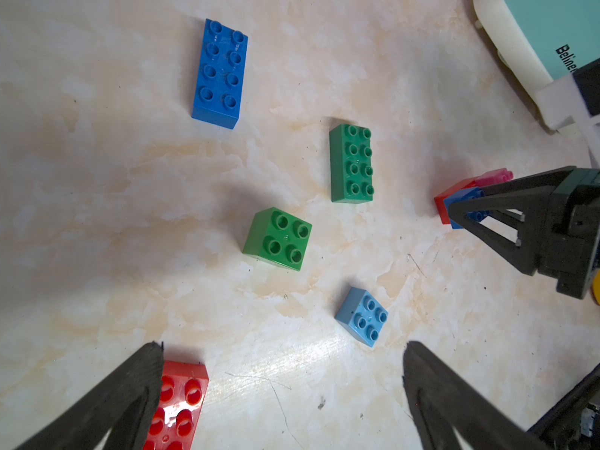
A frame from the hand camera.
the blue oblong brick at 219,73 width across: 3.2cm
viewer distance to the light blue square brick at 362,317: 20.2cm
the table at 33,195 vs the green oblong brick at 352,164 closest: The table
